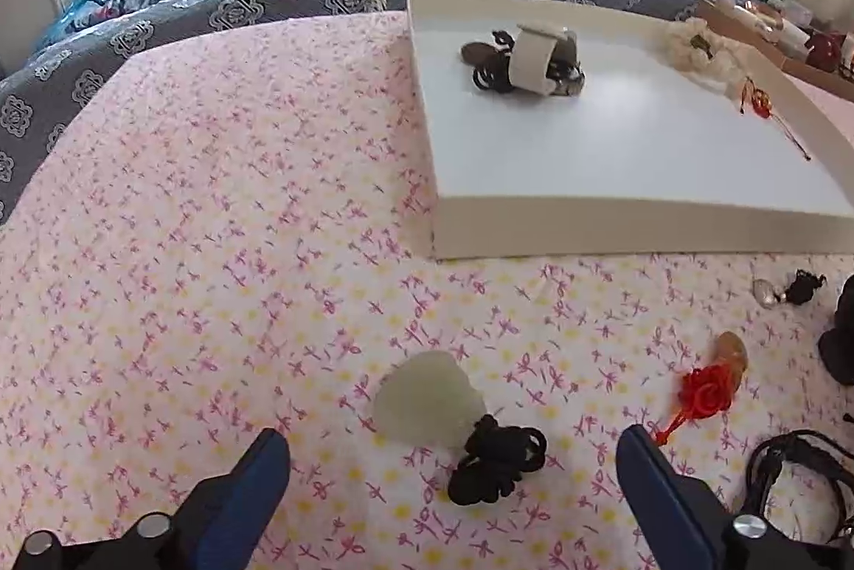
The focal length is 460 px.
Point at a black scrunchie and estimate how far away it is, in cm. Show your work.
Pixel: (498, 455)
Endpoints: (484, 501), (517, 426)
Size in the image = √((517 − 484)² + (501 − 426)²) = 82 px
Actual size ≈ 2.4 cm
Depth = focal length × actual size ÷ size in the image = 460 × 2.4 ÷ 82 = 13.5 cm
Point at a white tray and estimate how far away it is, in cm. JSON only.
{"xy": [645, 162], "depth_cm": 22.8}
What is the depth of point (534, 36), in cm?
21.4
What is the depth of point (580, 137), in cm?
23.5
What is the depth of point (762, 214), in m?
0.17
